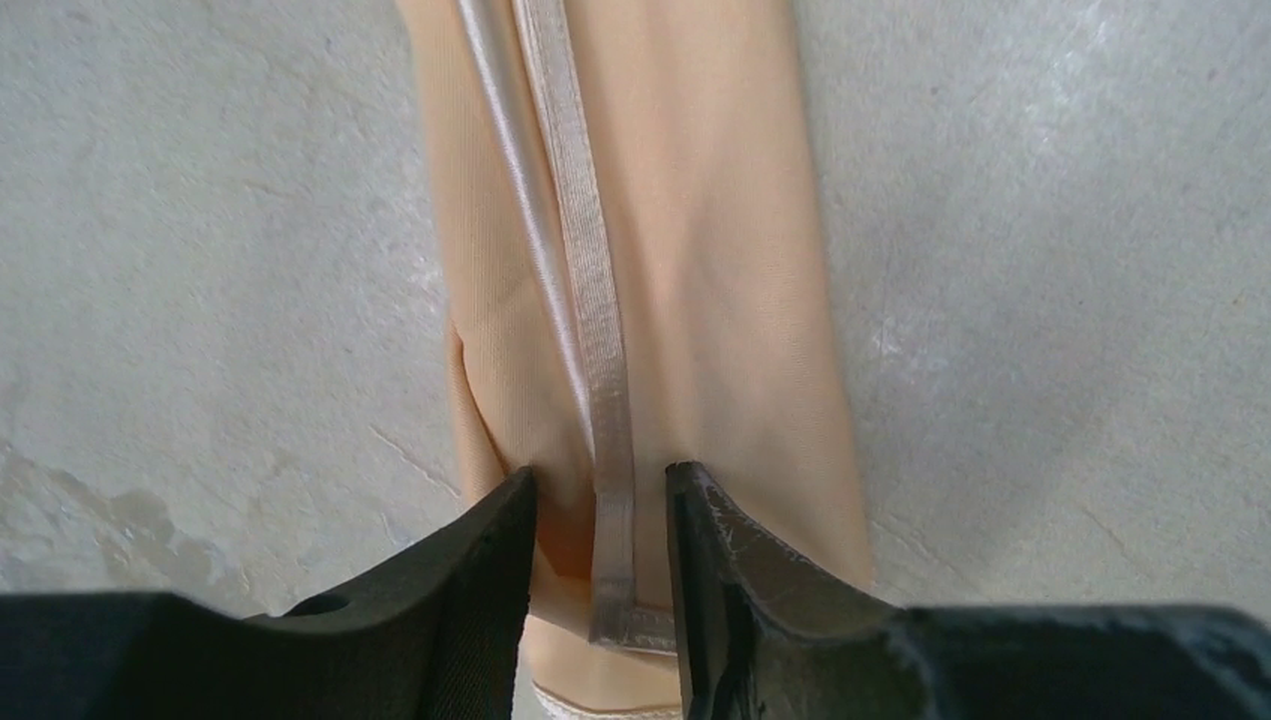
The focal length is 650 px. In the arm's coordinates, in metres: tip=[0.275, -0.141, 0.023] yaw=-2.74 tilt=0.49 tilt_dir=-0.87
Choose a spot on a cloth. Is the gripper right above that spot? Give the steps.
Cloth: pixel (735, 396)
Going straight down, the gripper lands at: (611, 475)
Error right in the image: about 0.027 m
Error up in the image: about 0.020 m
Image right, in the arm's axes = (cos(yaw), sin(yaw)) = (cos(-2.74), sin(-2.74)) = (-0.920, -0.391)
Image up, in the arm's axes = (-sin(yaw), cos(yaw)) = (0.391, -0.920)
Move = error right * image right + error up * image up = 0.027 * (-0.920, -0.391) + 0.020 * (0.391, -0.920) = (-0.017, -0.029) m
New position = tip + move = (0.275, -0.141) + (-0.017, -0.029) = (0.258, -0.170) m
Distance to move = sqrt((-0.017)^2 + (-0.029)^2) = 0.034 m
Lined up (within 0.02 m)? 0.034 >= 0.02, so no
